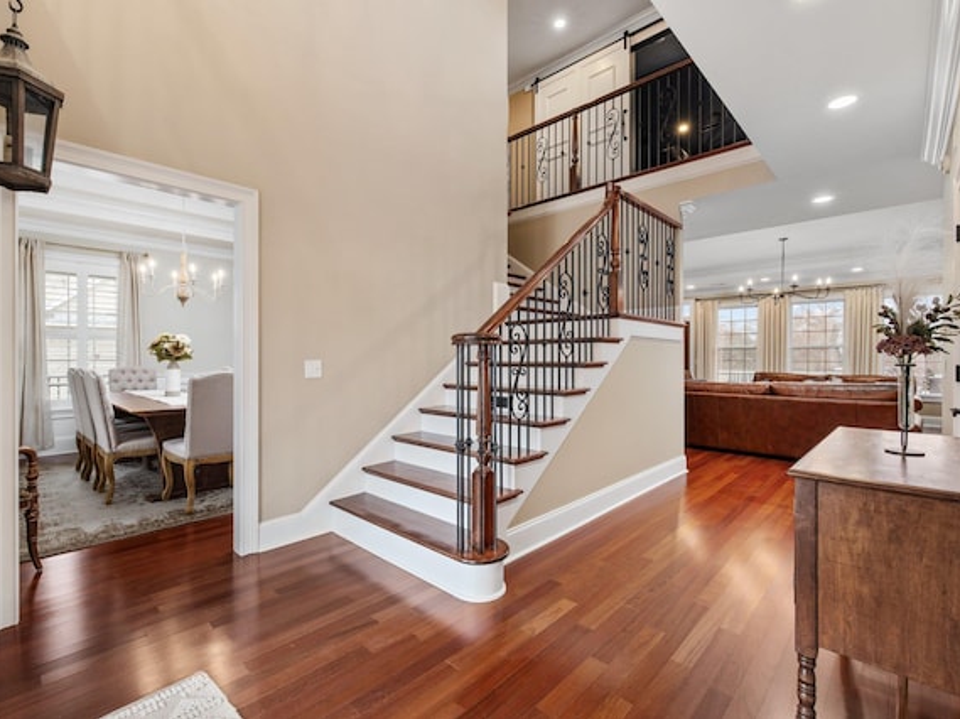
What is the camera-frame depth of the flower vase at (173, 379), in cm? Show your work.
Edge pixels: (173, 362), (172, 396)
Real span across the line of sight ≈ 35.6 cm
Span in the image = √((173 - 172)² + (396 - 362)²) = 34 px
Focal length ≈ 480 px
Depth = focal length × real span / span in the image = 480 × 35.6 / 34 = 502.6 cm
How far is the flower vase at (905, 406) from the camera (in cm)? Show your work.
Edge pixels: (905, 355), (916, 457)
Real span across the line of sight ≈ 36.5 cm
Span in the image = √((916 - 905)² + (457 - 355)²) = 103 px
Depth = focal length × real span / span in the image = 480 × 36.5 / 103 = 170.1 cm
